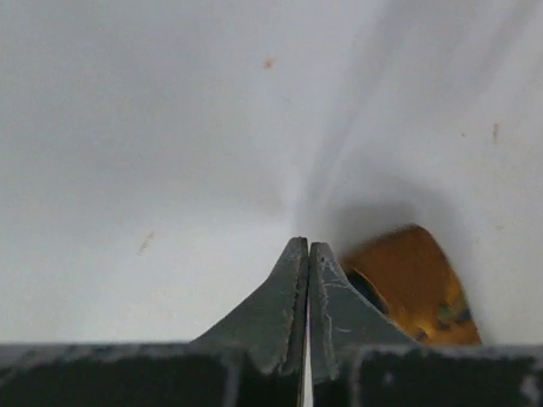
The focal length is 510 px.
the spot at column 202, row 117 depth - 15 cm
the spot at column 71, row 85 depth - 15 cm
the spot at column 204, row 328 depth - 18 cm
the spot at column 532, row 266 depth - 18 cm
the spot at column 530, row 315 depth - 18 cm
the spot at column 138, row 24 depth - 14 cm
